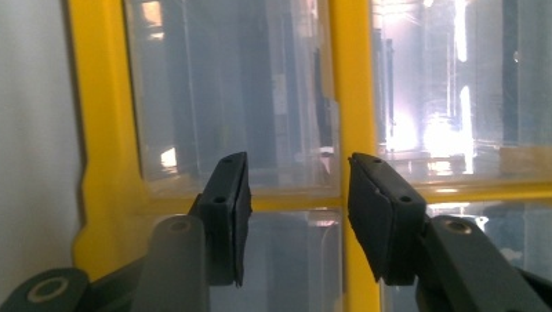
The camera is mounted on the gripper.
**If I'm looking through this camera, how far away is the point at (428, 243)?**
6.4 cm.

**If I'm looking through this camera, how far away is the point at (42, 98)?**
10.7 cm.

**If I'm looking through this camera, how far away is the point at (323, 18)?**
10.9 cm.

**If I'm looking through this camera, how far away is the point at (113, 304)?**
6.4 cm.

**If I'm looking through this camera, how far away is the point at (369, 294)?**
11.2 cm.

**If I'm looking through this camera, how far away is the point at (20, 78)?**
10.0 cm.

**From the camera's point of view, is the point at (329, 129) more than 30 cm away?**
No.

